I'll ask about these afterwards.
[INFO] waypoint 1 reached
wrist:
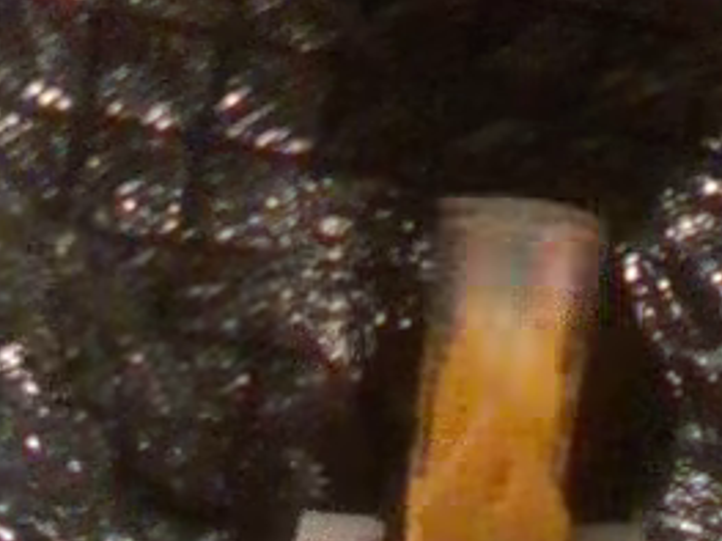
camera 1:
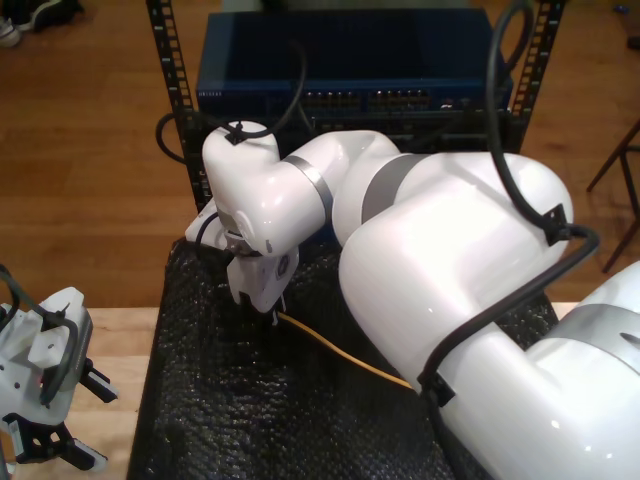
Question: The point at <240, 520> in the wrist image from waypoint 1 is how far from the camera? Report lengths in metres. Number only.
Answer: 0.140

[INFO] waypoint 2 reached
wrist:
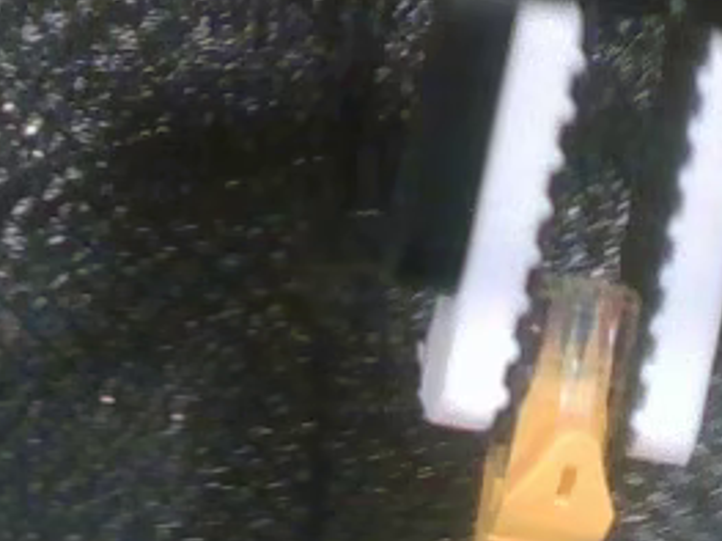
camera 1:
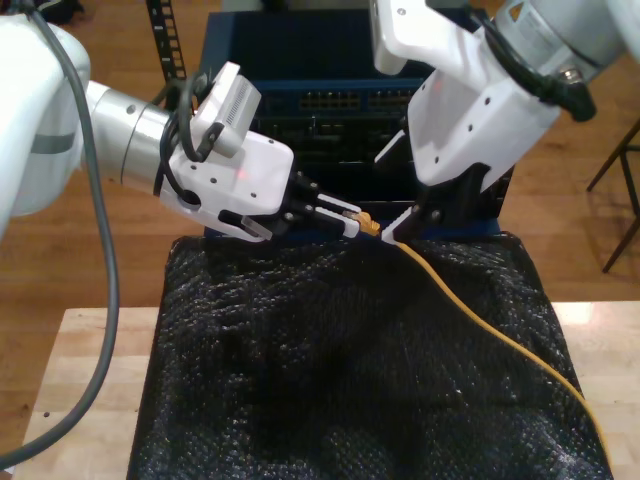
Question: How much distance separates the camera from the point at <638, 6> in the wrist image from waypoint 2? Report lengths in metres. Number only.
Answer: 0.480

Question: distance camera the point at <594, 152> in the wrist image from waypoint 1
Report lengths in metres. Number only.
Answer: 0.122

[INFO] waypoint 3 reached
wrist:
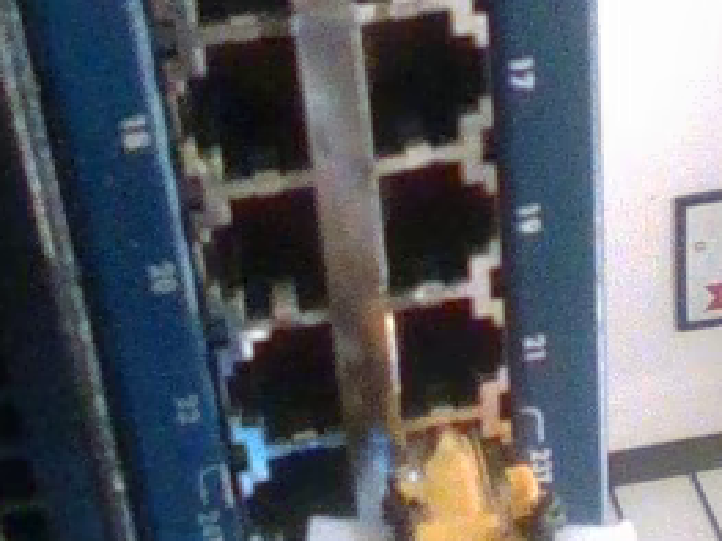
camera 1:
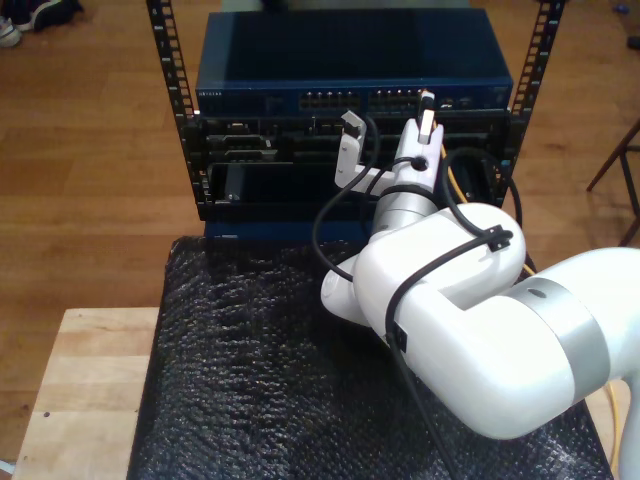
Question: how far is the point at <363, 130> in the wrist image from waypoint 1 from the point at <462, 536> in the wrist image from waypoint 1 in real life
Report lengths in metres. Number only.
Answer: 0.030

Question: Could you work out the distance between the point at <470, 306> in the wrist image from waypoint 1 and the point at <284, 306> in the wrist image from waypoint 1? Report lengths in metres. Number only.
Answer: 0.016

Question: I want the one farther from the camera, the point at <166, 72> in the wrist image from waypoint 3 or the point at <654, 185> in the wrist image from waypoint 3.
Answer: point at <654, 185> in the wrist image from waypoint 3

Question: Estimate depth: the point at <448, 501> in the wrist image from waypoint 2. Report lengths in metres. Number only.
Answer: 0.467

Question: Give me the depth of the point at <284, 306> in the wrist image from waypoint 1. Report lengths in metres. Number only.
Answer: 0.129

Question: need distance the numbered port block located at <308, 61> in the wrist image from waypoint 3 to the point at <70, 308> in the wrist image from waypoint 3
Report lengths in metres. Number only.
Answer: 0.027

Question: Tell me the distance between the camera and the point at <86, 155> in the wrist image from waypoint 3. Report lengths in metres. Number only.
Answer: 0.133

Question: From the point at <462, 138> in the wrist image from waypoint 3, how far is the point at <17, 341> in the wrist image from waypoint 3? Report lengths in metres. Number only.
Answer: 0.039

